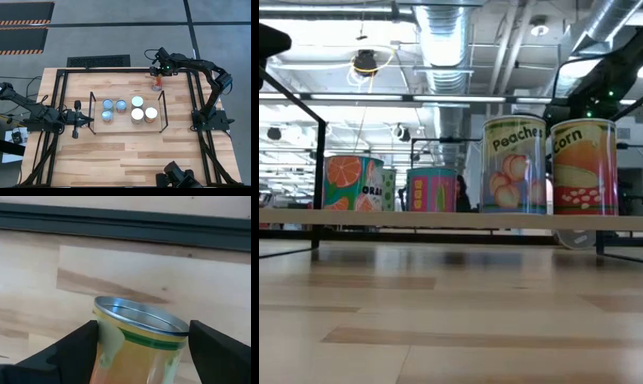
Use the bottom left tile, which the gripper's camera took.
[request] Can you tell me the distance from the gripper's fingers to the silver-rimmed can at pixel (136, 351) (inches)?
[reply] 0.6 in.
